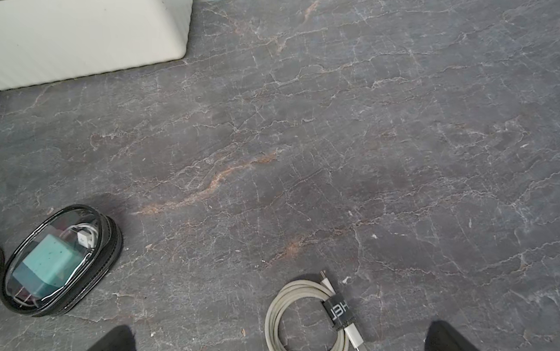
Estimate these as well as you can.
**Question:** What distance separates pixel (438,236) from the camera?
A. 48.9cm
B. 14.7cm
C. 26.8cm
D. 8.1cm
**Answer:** C

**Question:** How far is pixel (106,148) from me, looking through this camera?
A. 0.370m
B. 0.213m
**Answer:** A

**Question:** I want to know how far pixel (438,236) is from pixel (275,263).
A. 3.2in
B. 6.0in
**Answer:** B

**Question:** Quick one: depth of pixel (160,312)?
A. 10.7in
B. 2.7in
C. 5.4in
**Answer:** A

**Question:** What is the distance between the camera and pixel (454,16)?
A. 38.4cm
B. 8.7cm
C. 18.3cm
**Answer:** A

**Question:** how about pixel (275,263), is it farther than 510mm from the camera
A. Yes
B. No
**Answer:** B

